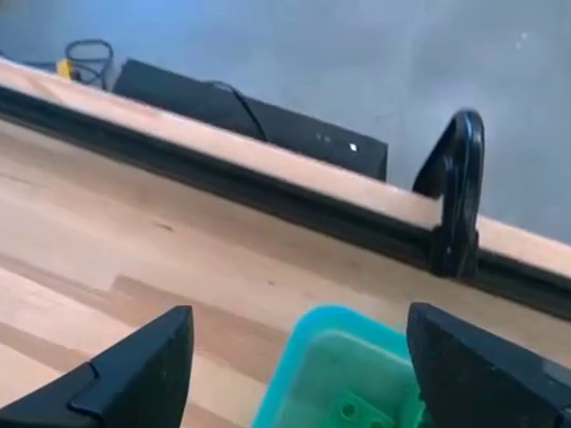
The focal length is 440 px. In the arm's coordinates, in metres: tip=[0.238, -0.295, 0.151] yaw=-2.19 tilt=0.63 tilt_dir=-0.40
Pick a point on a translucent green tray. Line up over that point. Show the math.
Translucent green tray: pixel (326, 345)
Where the gripper would land: (321, 344)
Error right in the image ≈ 0.003 m
Error up in the image ≈ 0.000 m
Image right, in the arm's axes = (cos(yaw), sin(yaw)) = (cos(-2.19), sin(-2.19)) = (-0.580, -0.814)
Image up, in the arm's axes = (-sin(yaw), cos(yaw)) = (0.814, -0.580)
Move = error right · image right + error up · image up = 0.003 · (-0.580, -0.814) + 0.000 · (0.814, -0.580) = (-0.002, -0.002) m
Goal = tip + move = (0.238, -0.295) + (-0.002, -0.002) = (0.236, -0.297) m
Distance to move = √((-0.002)² + (-0.002)²) = 0.003 m
Lined up before moving (within 0.02 m)? 0.003 < 0.02, so yes
